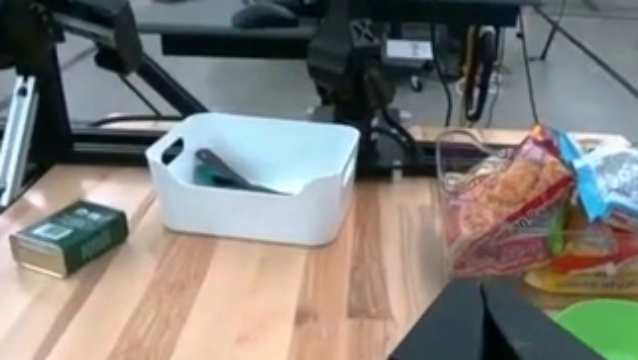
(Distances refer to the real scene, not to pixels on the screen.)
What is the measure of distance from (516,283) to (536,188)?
0.333ft

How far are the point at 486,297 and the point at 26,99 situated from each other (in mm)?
767

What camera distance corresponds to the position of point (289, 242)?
25.63 inches

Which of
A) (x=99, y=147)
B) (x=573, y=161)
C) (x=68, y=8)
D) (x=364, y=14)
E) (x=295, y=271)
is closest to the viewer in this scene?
(x=68, y=8)

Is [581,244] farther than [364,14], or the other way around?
[364,14]

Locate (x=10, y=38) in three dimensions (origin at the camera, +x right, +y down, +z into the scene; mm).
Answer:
(-193, -90, 448)

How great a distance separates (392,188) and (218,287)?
0.874ft

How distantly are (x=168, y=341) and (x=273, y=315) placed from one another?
0.275 ft

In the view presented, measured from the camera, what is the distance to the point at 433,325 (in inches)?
3.26

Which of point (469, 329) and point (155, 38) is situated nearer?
point (469, 329)

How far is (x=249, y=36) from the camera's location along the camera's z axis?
120.8 centimetres

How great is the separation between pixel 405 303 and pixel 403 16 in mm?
800

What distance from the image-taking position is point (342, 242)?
65.5cm

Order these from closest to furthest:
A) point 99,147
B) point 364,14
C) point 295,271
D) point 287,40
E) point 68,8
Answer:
point 68,8
point 295,271
point 364,14
point 99,147
point 287,40

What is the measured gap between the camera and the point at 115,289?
1.935 ft

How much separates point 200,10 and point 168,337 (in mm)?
929

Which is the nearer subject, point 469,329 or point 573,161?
point 469,329

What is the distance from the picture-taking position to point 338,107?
78.5 centimetres

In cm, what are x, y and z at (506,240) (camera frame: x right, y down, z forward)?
(16.0, 5.1, 53.0)

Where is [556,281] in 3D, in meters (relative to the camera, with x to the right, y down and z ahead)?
(0.210, 0.090, 0.543)

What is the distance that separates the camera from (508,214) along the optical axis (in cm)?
52.0

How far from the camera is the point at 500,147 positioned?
2.784 feet

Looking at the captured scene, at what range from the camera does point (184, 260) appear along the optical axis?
632mm
